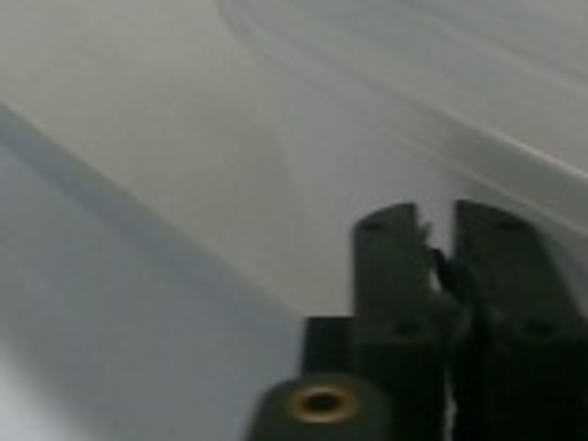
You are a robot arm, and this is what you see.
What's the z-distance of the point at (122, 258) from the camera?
around 19.3 centimetres
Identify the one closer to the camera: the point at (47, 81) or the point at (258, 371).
the point at (258, 371)
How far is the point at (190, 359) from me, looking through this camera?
around 17.3 centimetres
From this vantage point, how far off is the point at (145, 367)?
around 17.4 centimetres
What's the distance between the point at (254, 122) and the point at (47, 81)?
around 5.9 centimetres
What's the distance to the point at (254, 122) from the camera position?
around 19.3 centimetres
